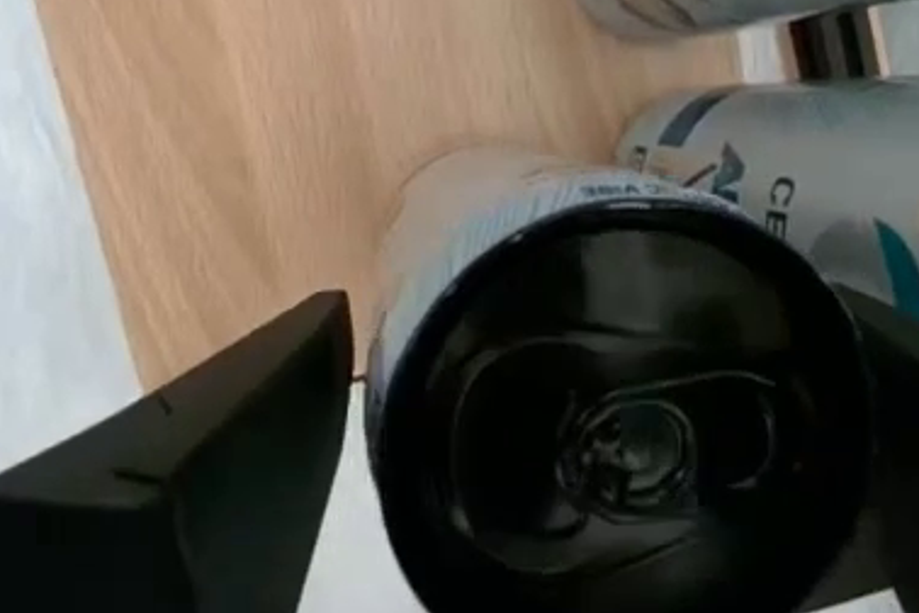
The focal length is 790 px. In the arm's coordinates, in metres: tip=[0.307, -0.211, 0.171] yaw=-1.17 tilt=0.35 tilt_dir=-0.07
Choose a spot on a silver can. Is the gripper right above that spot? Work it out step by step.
Silver can: at (613, 412)
Spot straight below the gripper: (577, 336)
Offset right in the image ≈ -0.002 m
Offset up in the image ≈ -0.003 m
Image right, in the arm's axes = (cos(yaw), sin(yaw)) = (cos(-1.17), sin(-1.17)) = (0.390, -0.921)
Image up, in the arm's axes = (-sin(yaw), cos(yaw)) = (0.921, 0.390)
Move = offset right · image right + offset up · image up = -0.002 · (0.390, -0.921) + (-0.003) · (0.921, 0.390) = (-0.004, 0.001) m
New position = tip + move = (0.307, -0.211) + (-0.004, 0.001) = (0.303, -0.210) m
Distance to move = √((-0.004)² + 0.001²) = 0.004 m
Lined up (within 0.02 m)? 0.004 < 0.02, so yes
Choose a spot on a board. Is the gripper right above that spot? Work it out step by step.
Board: at (285, 35)
Spot straight below the gripper: (577, 336)
Offset right in the image ≈ -0.053 m
Offset up in the image ≈ 0.060 m
Image right, in the arm's axes = (cos(yaw), sin(yaw)) = (cos(-1.17), sin(-1.17)) = (0.390, -0.921)
Image up, in the arm's axes = (-sin(yaw), cos(yaw)) = (0.921, 0.390)
Move = offset right · image right + offset up · image up = -0.053 · (0.390, -0.921) + 0.060 · (0.921, 0.390) = (0.035, 0.072) m
New position = tip + move = (0.307, -0.211) + (0.035, 0.072) = (0.342, -0.139) m
Distance to move = √(0.035² + 0.072²) = 0.080 m
Lined up (within 0.02 m)? 0.080 ≥ 0.02, so no
